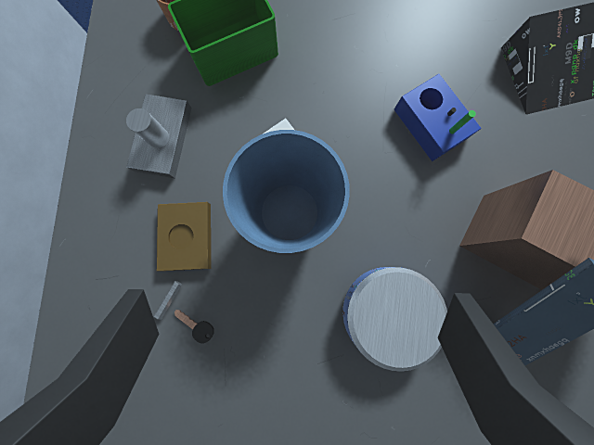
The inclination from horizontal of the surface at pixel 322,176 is 82 degrees.
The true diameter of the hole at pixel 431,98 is 2.2cm.
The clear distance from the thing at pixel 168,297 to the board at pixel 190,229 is 1.0cm.
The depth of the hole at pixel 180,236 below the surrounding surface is 0.3cm.
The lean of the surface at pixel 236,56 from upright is 0 degrees.
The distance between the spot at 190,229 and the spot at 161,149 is 8.3cm.
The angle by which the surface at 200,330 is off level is 0 degrees.
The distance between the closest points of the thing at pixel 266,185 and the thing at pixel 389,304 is 5.5cm.
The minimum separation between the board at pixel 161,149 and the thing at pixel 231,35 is 2.9cm.
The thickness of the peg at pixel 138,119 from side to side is 2.1cm.
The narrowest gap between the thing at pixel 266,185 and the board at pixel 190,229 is 4.6cm.
